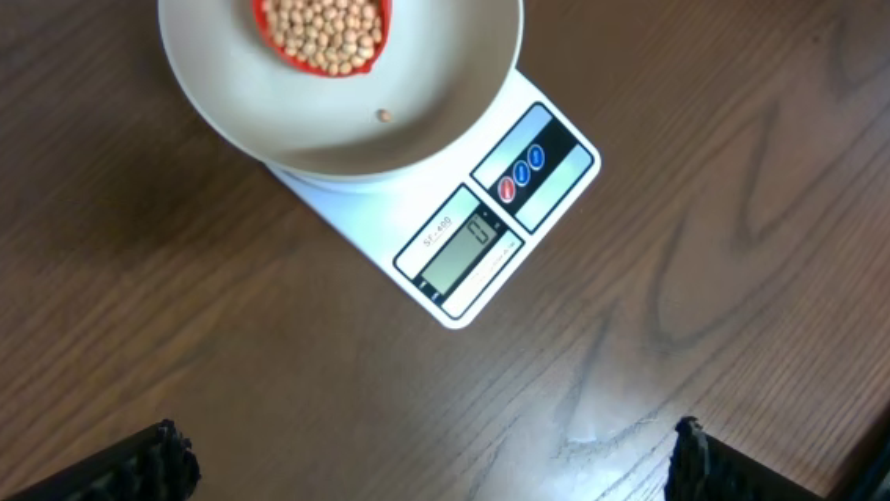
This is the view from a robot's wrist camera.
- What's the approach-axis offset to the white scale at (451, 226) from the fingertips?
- approximately 22.7 centimetres
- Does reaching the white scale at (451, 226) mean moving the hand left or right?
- right
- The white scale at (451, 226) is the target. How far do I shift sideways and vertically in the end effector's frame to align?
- 1.1 centimetres to the right / 3.8 centimetres down
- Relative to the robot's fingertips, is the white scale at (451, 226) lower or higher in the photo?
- higher
